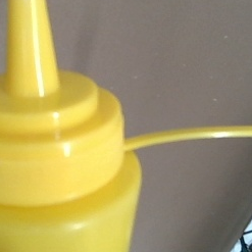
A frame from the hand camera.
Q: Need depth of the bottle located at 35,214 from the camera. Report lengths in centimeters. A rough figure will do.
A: 7 centimeters
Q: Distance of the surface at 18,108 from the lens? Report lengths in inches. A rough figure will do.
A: 3 inches
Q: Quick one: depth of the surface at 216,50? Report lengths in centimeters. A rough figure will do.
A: 24 centimeters
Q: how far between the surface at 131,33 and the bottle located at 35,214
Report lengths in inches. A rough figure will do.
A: 5 inches
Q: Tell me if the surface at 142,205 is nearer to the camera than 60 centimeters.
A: Yes
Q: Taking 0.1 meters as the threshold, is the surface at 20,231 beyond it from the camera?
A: No
